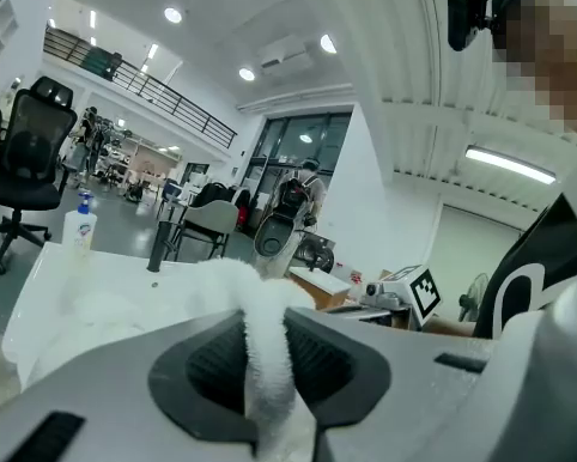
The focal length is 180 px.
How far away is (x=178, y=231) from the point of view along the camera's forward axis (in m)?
1.411

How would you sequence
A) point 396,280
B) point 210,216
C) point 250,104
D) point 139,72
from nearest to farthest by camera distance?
point 396,280, point 210,216, point 139,72, point 250,104

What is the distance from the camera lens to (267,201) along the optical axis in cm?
555.8

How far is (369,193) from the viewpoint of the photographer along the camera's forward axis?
12.235 feet

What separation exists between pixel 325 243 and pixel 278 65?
516.6 centimetres

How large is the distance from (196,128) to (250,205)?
3343 millimetres

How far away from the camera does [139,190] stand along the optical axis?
10.317 ft

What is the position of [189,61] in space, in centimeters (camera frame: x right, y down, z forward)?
(-312.8, -571.9, 402.7)

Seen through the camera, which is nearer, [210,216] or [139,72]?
[210,216]

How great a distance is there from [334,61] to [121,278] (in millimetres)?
5632

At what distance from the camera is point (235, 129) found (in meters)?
6.441

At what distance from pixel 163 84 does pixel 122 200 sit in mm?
4158

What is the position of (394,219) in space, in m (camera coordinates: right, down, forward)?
(2.099, -0.201, 3.403)

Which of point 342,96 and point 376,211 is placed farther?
point 342,96

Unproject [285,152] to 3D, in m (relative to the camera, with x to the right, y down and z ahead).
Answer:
(-0.055, -2.544, 5.572)

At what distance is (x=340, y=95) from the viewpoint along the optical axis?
4157 mm

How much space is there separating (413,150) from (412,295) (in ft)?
10.530

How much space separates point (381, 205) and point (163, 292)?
12.886 feet

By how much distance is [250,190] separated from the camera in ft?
19.615

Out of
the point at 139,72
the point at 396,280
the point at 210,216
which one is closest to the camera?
the point at 396,280

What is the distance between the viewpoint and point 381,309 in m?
0.236

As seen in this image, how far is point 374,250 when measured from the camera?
3523mm
